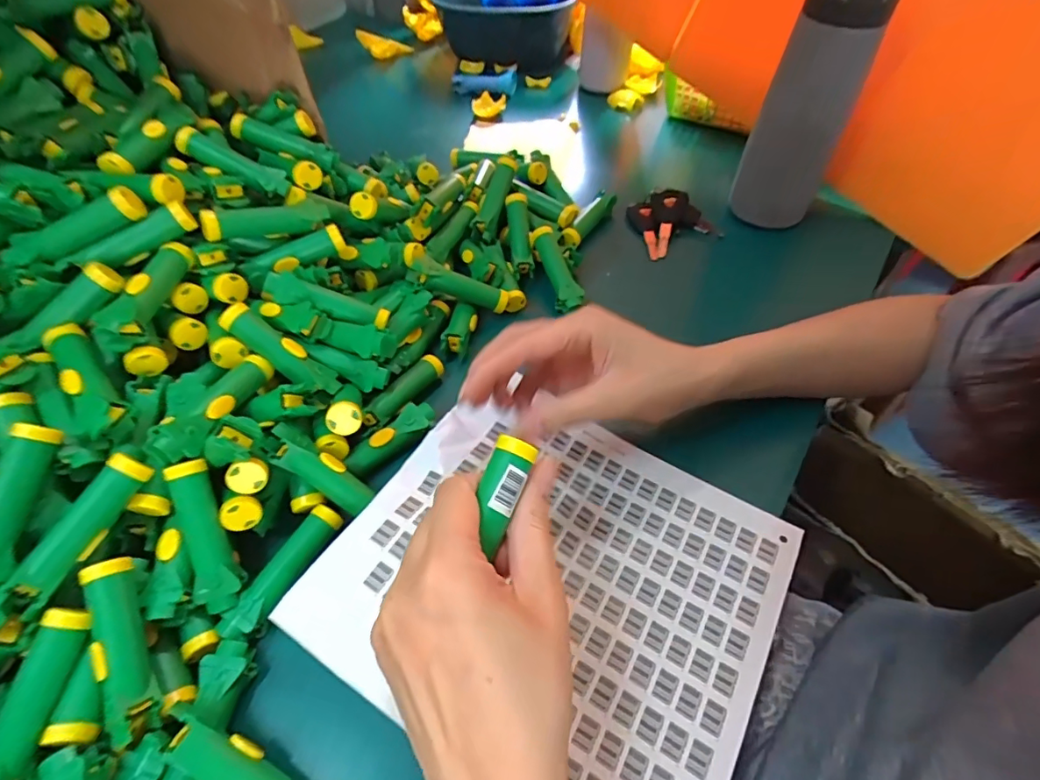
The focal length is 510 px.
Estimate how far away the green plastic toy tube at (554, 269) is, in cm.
43.7
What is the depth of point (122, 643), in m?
0.235
